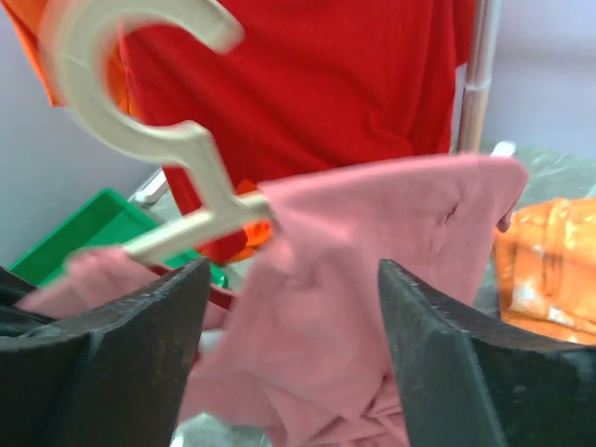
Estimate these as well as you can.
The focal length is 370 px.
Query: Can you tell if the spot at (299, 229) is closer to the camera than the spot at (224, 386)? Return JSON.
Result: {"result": true}
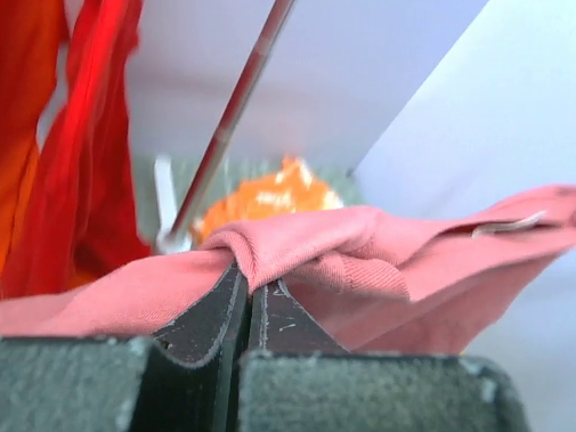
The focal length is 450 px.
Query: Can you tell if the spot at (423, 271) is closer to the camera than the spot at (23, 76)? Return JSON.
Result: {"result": true}
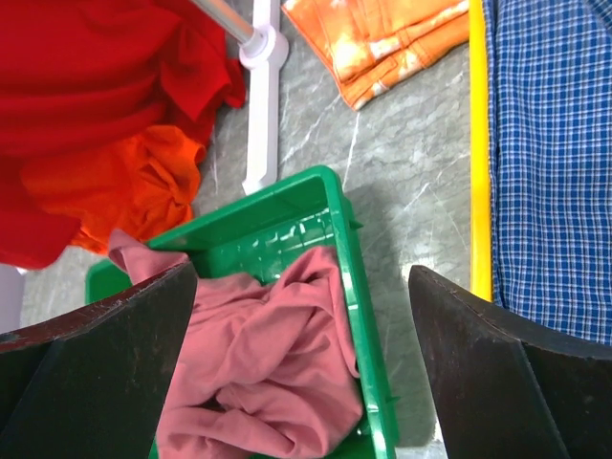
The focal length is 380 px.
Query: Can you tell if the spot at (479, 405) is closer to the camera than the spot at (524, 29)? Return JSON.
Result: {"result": true}
